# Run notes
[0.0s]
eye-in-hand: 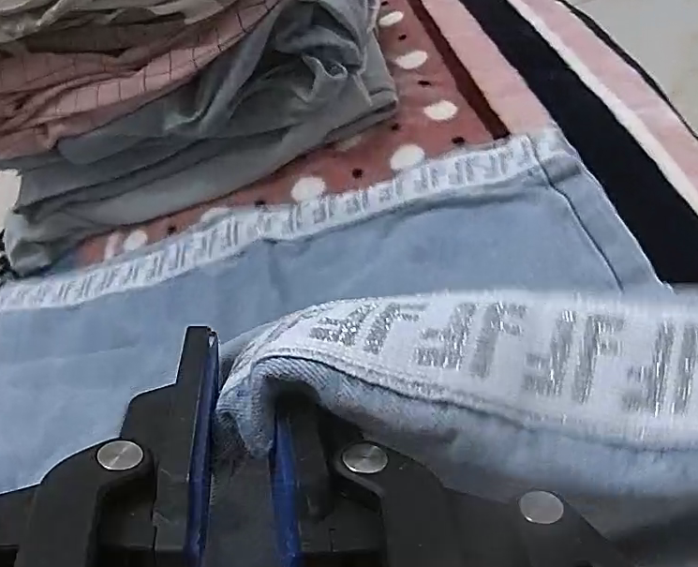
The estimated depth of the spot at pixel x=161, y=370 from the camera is 10.4 inches.
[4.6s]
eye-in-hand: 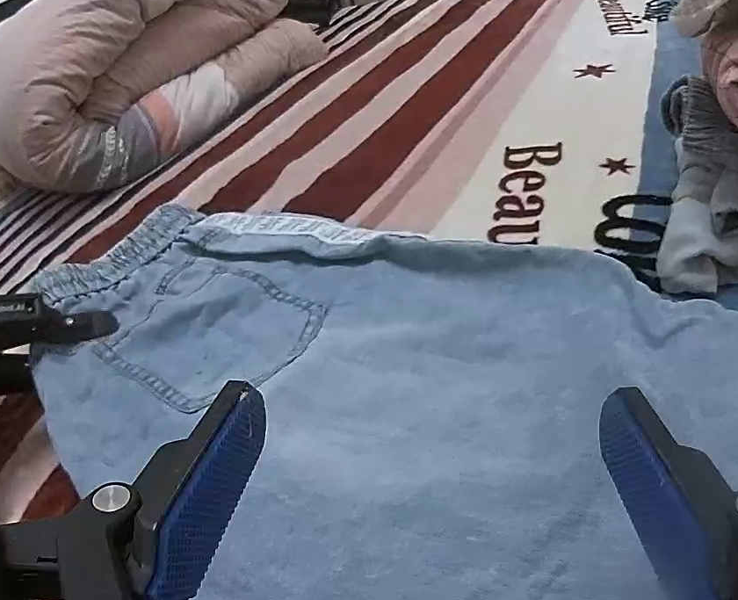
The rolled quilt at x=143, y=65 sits 28.0 inches from the camera.
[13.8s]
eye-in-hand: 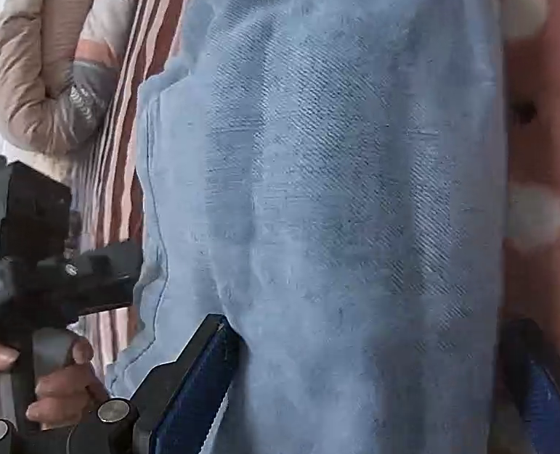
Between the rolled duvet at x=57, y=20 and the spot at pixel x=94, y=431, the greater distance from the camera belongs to the rolled duvet at x=57, y=20.
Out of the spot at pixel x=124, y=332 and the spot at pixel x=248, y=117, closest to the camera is the spot at pixel x=248, y=117.
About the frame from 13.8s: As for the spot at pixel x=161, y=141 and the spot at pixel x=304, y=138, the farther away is the spot at pixel x=161, y=141.
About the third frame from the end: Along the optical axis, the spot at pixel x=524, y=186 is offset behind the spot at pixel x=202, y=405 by 6.5 inches.
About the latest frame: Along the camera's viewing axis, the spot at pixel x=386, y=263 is 3.3 inches out.
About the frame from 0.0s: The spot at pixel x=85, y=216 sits 13.7 inches from the camera.
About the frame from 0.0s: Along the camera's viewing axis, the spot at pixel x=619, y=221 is 9.2 inches out.
